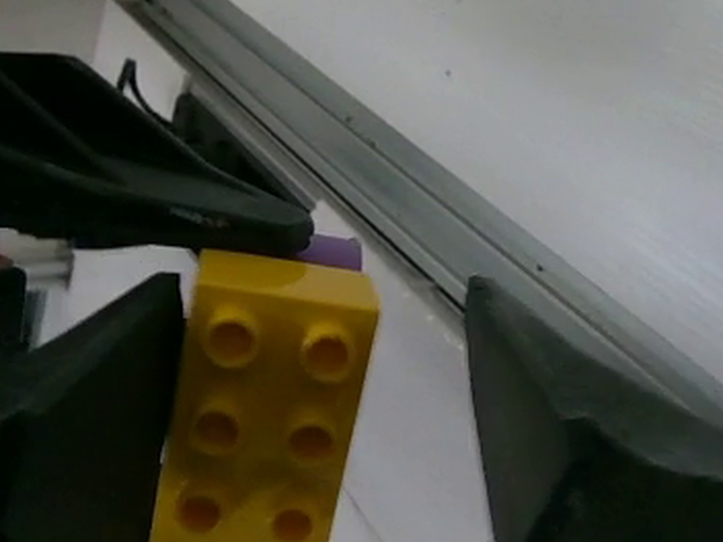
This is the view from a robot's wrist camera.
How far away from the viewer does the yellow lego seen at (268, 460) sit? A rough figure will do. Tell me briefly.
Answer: Somewhere near 14 centimeters.
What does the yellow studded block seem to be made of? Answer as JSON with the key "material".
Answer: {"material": "plastic"}
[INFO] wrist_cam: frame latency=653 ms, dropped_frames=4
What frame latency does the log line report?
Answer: 653 ms
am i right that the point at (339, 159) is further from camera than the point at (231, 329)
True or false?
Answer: true
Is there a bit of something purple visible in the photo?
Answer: Yes, a bit of something purple is visible.
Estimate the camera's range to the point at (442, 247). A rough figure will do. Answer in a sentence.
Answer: I'd estimate 44 centimeters.
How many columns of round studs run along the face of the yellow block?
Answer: There are two columns of studs.
